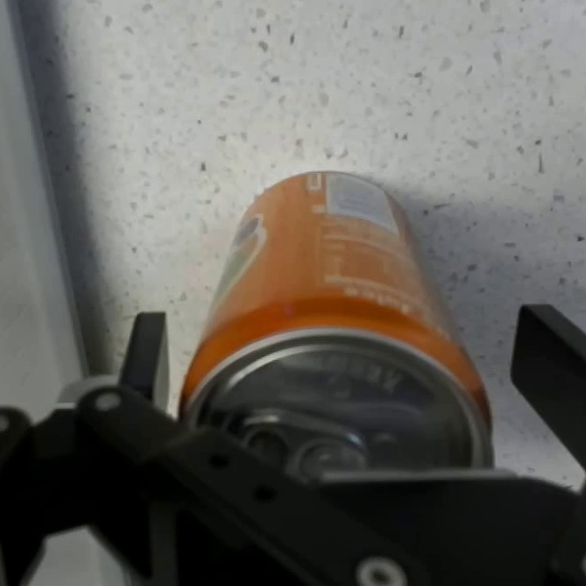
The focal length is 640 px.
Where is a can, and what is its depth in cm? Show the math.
Pixel: (334, 377)
Edges: (202, 334), (448, 315)
Size in the image = sqrt((448 - 202)^2 + (334 - 315)^2) = 247 px
True size ≈ 4.8 cm
Distance from the camera = focal length * true size / size in the image = 640 * 4.8 / 247 = 12.4 cm
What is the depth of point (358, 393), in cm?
11.5
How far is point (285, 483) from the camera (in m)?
0.08
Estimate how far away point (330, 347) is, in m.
0.11
